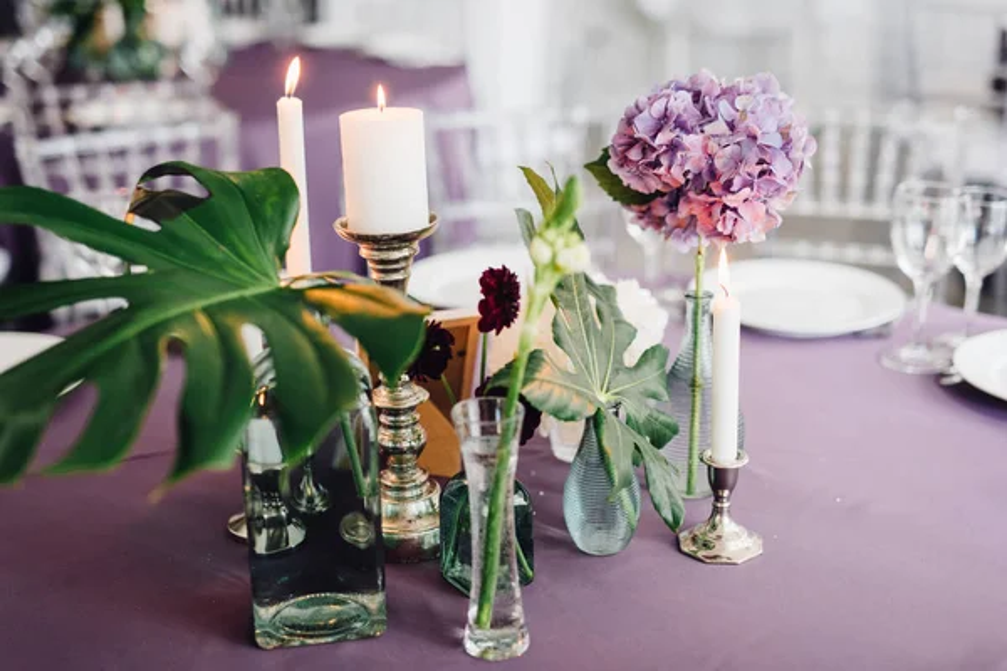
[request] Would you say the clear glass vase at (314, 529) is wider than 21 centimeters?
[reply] no
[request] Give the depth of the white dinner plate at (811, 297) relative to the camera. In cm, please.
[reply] 224 centimeters
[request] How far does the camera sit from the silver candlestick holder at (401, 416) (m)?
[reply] 1.57 meters
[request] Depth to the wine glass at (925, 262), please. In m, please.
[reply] 2.02 meters
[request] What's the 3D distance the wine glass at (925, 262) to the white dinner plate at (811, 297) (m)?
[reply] 0.24 meters
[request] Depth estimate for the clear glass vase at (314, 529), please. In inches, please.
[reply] 57 inches
